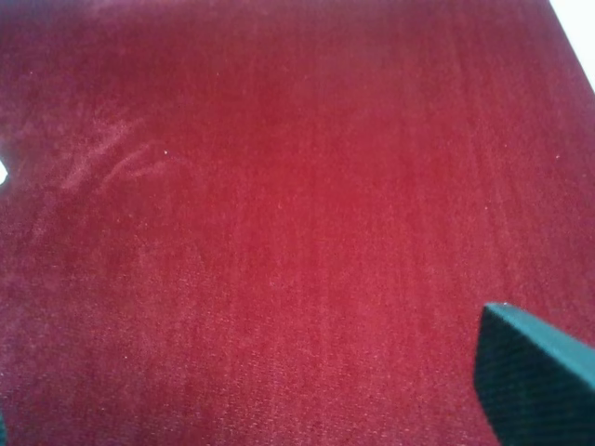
> Q: distance between the surface at (106,60) and the surface at (116,216) (inches)? No need to be exact. Number only.
6
> Any idea how far the surface at (105,199) is from the surface at (386,382) (inches)? No need to be exact. Number only.
9
> Could you estimate how far the surface at (277,217) is from the camera (inches)? No need to be exact. Number only.
16
> Estimate the camera's range to the surface at (116,216). [inches] No need to be exact. Number only.
16
> Find the depth of the surface at (106,60). [inches] No need to be exact. Number only.
19
> Can you see whether the surface at (386,382) or the surface at (535,140) is farther from the camera?
surface at (535,140)
> Camera distance of the surface at (238,297) (inches)? No need to be exact. Number only.
14
